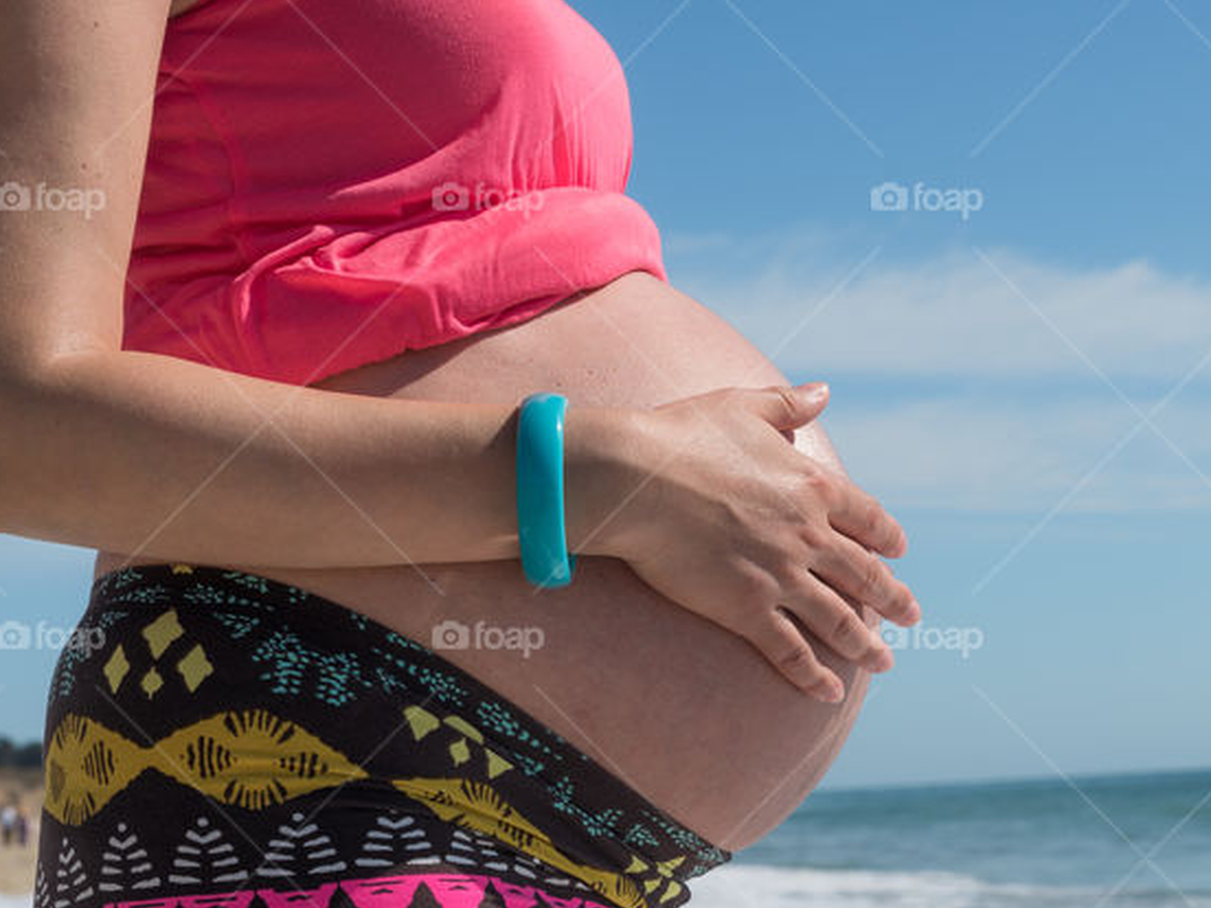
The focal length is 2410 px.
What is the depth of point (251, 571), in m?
0.905
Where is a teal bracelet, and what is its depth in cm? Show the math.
Position in the image: (540, 492)
Edge pixels: (538, 393), (545, 586)
Size in the image = sqrt((545 - 538)^2 + (586 - 393)^2) = 193 px
True size ≈ 7.2 cm
Depth = focal length * true size / size in the image = 2410 * 7.2 / 193 = 89.9 cm
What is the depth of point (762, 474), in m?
0.951
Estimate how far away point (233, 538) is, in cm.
87.9
